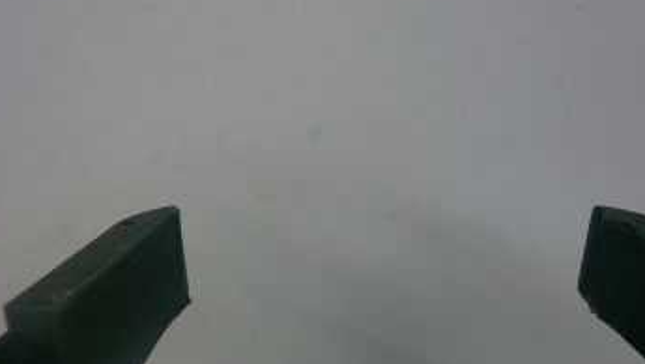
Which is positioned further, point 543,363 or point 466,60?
point 466,60

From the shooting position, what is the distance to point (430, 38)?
239 millimetres

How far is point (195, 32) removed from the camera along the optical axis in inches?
10.00

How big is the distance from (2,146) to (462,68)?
0.812 ft

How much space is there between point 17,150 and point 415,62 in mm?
215

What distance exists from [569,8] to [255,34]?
0.640 ft

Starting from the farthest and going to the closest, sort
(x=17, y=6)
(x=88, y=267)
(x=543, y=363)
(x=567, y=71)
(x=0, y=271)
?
(x=17, y=6) > (x=567, y=71) > (x=0, y=271) > (x=543, y=363) > (x=88, y=267)

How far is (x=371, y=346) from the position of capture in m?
0.154

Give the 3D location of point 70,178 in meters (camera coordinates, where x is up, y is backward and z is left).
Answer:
(0.002, -0.203, 0.123)

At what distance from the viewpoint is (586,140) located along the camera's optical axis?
197 millimetres

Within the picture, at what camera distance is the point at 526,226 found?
0.176m

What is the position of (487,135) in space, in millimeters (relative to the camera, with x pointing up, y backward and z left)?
(24, -202, -83)

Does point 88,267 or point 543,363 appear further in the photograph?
point 543,363

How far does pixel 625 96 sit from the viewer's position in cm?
20.9

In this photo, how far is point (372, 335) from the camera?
6.16 inches

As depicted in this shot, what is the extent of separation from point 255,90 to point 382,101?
2.74 inches

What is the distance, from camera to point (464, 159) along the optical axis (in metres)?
0.195

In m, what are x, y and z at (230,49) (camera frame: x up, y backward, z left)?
(0.078, -0.244, 0.053)

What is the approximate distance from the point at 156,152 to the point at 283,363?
0.399ft

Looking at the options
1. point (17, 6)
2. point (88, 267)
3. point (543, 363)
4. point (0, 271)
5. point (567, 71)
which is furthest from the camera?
point (17, 6)

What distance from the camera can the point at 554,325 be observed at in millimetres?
154

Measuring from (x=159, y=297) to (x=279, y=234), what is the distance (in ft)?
0.332

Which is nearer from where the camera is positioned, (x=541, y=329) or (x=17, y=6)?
(x=541, y=329)
